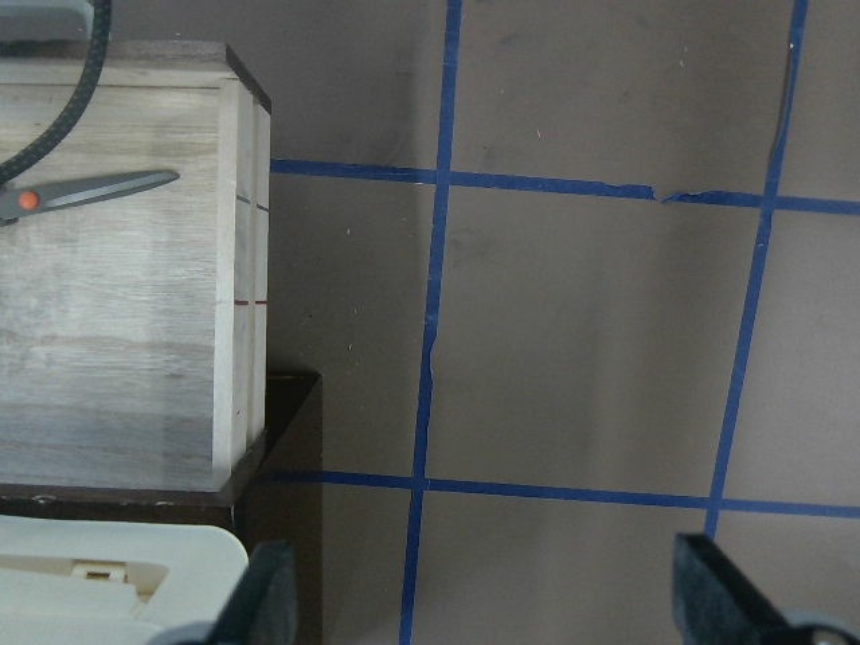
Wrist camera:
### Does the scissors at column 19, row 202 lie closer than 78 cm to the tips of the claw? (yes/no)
Yes.

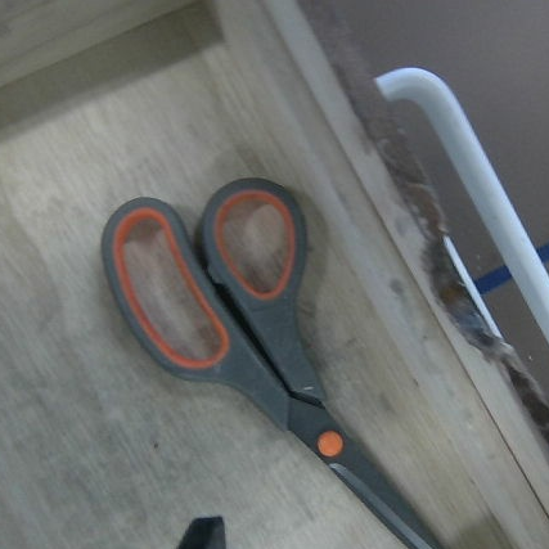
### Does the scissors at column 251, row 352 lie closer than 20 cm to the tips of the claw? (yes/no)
Yes.

